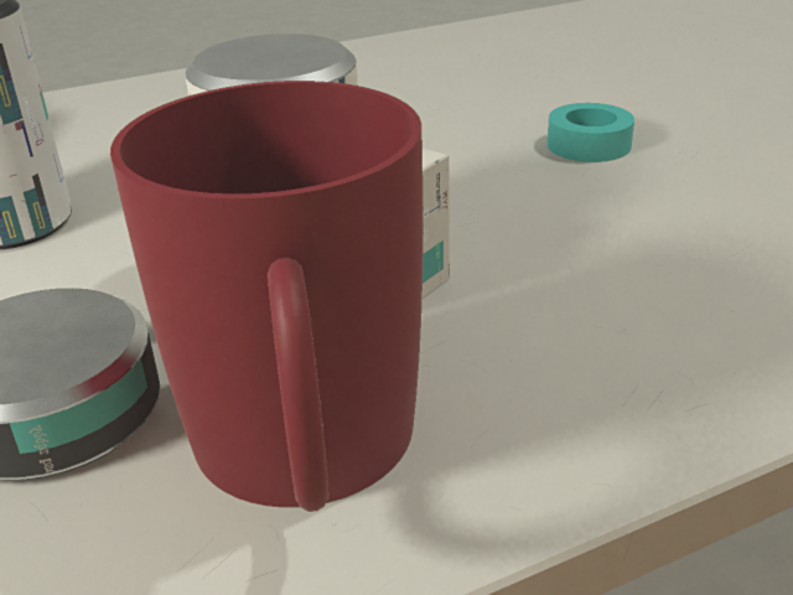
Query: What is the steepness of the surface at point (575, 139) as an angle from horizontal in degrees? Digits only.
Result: 90
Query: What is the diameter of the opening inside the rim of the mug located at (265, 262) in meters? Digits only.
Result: 0.09
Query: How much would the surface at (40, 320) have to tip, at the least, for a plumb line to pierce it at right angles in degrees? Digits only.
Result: 0
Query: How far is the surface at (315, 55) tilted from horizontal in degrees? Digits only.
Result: 0
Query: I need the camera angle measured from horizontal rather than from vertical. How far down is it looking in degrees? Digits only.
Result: 32
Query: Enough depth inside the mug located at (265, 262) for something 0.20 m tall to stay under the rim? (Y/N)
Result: N
